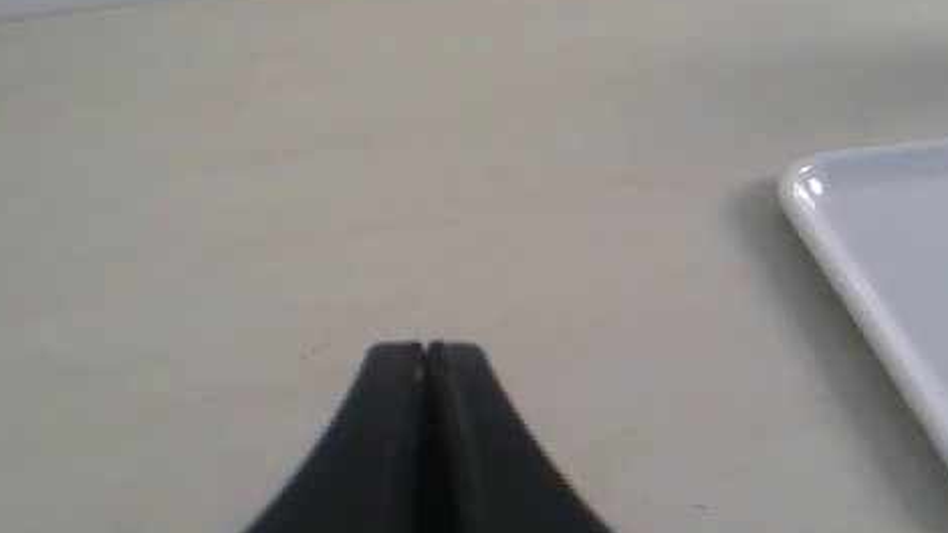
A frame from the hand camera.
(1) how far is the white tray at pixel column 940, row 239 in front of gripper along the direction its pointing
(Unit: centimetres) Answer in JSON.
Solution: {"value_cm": 24.6}
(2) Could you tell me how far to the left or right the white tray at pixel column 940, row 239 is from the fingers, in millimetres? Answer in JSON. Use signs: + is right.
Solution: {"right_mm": 196}
